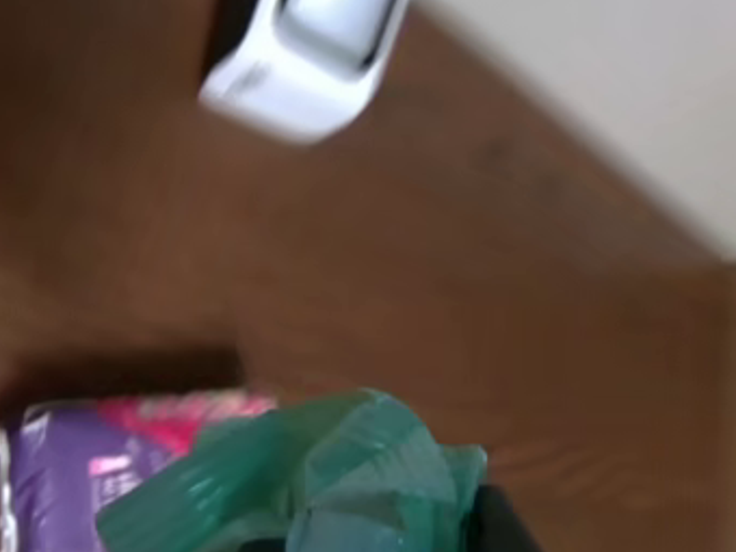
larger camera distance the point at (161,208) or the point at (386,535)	The point at (161,208).
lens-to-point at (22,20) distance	35.3 centimeters.
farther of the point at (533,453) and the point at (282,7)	The point at (533,453).
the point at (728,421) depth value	90.8 centimeters.
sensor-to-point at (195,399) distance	35.2 centimeters.
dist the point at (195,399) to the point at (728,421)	79.8 centimeters.
